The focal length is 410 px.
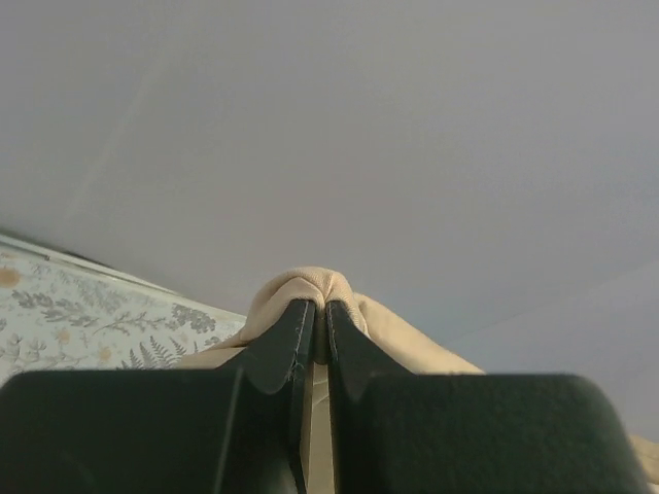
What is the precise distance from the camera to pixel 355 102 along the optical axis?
42.6cm

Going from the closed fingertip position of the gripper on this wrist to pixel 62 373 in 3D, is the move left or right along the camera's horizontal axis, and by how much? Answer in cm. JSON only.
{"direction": "left", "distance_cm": 2.1}

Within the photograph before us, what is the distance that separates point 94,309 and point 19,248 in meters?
0.128

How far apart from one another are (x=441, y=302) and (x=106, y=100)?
66.1cm

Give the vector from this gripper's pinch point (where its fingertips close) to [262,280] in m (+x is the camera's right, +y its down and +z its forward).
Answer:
(-0.101, 0.033, 0.547)

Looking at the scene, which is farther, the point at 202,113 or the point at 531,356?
the point at 531,356

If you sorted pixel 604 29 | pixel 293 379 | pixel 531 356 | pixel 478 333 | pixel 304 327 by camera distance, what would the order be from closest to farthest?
pixel 293 379, pixel 304 327, pixel 604 29, pixel 531 356, pixel 478 333

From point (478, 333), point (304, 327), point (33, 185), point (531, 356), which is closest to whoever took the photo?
point (304, 327)

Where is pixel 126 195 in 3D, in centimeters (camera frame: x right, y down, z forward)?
(-24.7, -7.1, 50.9)

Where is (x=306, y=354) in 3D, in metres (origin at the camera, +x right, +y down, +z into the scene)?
(-0.003, 0.023, 0.089)

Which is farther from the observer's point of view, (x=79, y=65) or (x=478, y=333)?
(x=478, y=333)

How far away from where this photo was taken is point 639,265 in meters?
0.727

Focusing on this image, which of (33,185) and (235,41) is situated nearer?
(235,41)

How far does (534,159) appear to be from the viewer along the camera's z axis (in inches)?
20.03

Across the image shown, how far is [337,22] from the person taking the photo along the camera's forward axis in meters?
0.357

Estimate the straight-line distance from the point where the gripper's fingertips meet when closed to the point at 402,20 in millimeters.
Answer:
318

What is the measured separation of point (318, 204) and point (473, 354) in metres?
0.587

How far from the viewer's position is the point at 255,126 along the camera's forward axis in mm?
440

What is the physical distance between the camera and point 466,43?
1.253ft

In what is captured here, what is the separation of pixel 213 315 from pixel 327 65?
0.476 meters

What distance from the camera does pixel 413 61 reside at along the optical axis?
0.393 meters

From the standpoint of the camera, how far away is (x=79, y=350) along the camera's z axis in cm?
53.8

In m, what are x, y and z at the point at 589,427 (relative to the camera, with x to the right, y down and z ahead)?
(0.021, 0.014, 0.031)

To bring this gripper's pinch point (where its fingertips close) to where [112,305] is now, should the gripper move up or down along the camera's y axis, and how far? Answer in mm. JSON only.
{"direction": "down", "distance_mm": 63}

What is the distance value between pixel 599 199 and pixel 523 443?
67.6cm

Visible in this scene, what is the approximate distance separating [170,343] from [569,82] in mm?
630

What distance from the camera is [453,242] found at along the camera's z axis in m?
0.644
